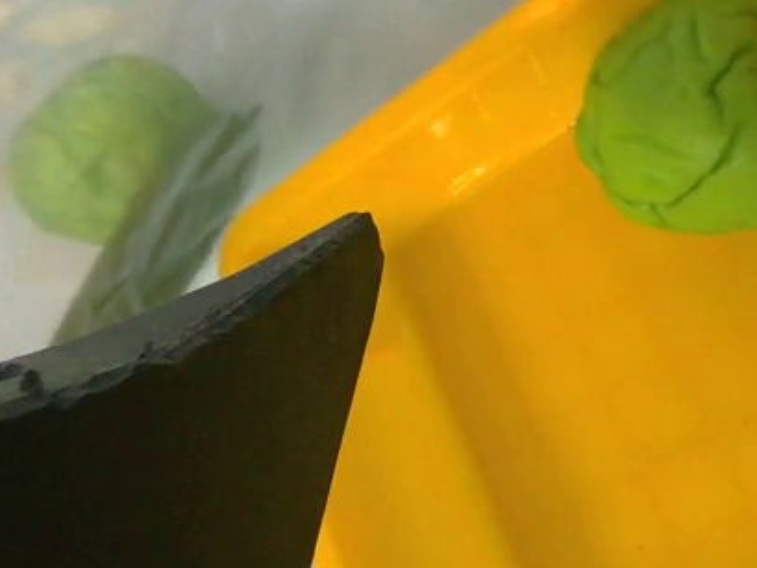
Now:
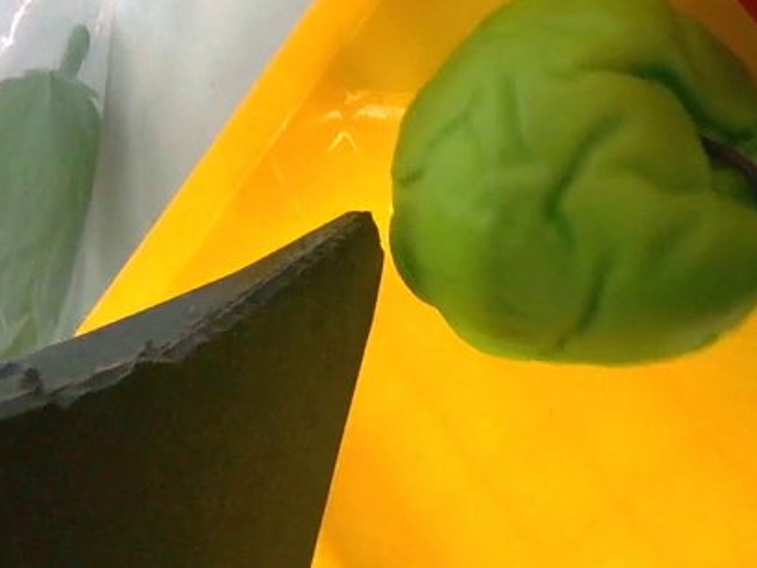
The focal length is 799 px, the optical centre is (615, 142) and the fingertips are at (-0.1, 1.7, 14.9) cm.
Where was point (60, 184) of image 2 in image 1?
[295, 50]
